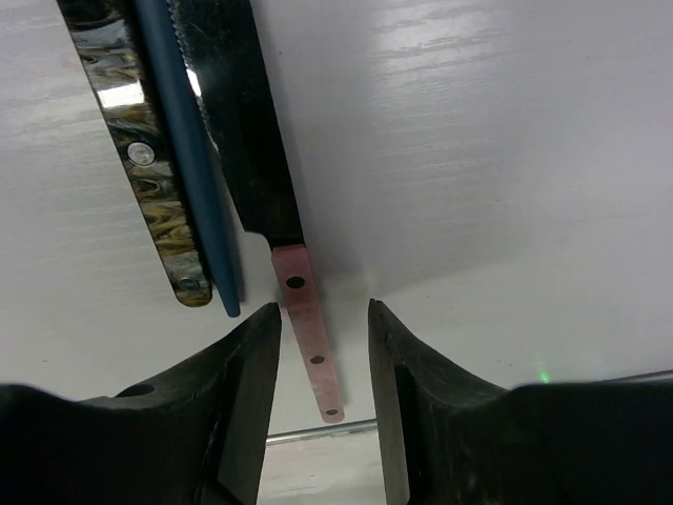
Input: Range to the pink-handled knife at pixel x=251, y=157?
Output: 11.0 cm
Input: Estimate the real-world distance between the spot at pixel x=44, y=60 and the pink-handled knife at pixel x=251, y=157.
Output: 4.9 cm
Input: Order the spot at pixel x=288, y=466 and the dark marbled handle at pixel x=148, y=167 by distance to the camera: which is closest?
Output: the dark marbled handle at pixel x=148, y=167
Input: the camera and the spot at pixel x=44, y=60 more than 20 cm apart? Yes or no?
Output: no
Input: What's the distance from my viewpoint to the spot at pixel x=321, y=193?
Output: 12.4 cm
